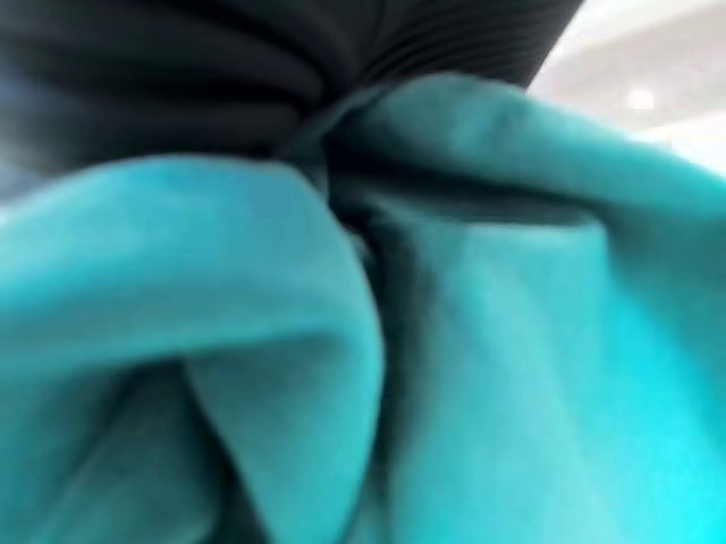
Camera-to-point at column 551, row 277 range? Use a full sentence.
The camera is 6.5 centimetres from the point at column 551, row 277.
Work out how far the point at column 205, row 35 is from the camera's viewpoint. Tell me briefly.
Close to 5.8 centimetres.
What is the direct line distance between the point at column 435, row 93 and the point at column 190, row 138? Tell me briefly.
Estimated: 4.6 centimetres.
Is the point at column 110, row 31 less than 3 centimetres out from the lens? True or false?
false
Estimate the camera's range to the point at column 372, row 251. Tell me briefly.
About 6.2 centimetres.
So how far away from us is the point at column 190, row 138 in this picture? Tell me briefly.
It's roughly 6.8 centimetres from the lens.
